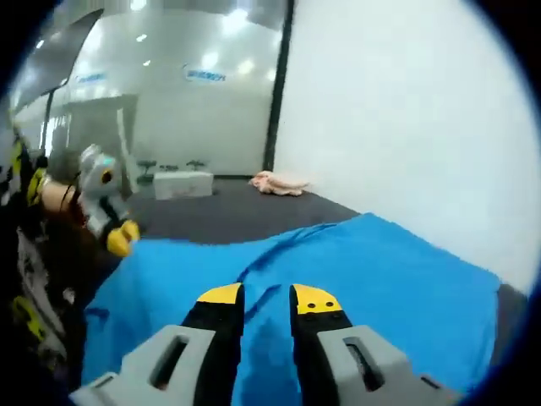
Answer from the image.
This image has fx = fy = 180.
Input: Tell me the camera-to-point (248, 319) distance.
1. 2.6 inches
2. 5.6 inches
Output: 2
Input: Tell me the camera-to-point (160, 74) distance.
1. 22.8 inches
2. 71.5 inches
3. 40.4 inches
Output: 1
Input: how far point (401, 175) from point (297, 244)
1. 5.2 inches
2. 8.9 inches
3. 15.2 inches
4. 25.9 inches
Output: 3
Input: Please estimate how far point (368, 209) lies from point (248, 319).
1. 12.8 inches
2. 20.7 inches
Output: 2
